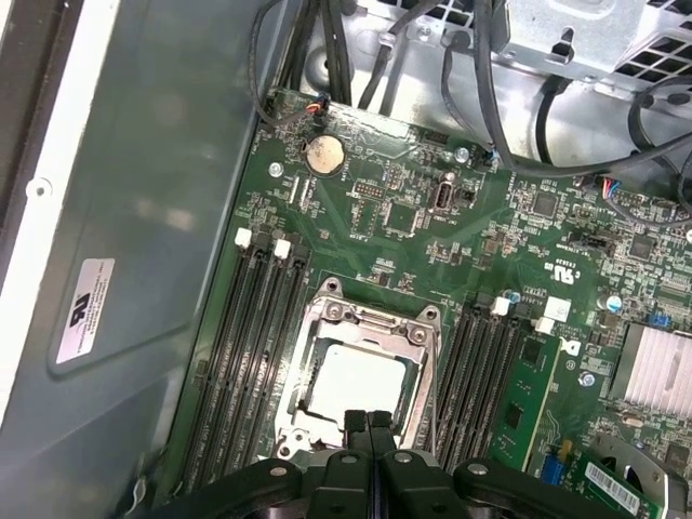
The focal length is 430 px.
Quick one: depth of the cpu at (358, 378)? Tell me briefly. It's roughly 8.8 inches from the lens.
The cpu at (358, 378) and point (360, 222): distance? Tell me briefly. 3.3 inches or so.
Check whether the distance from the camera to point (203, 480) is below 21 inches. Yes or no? Yes
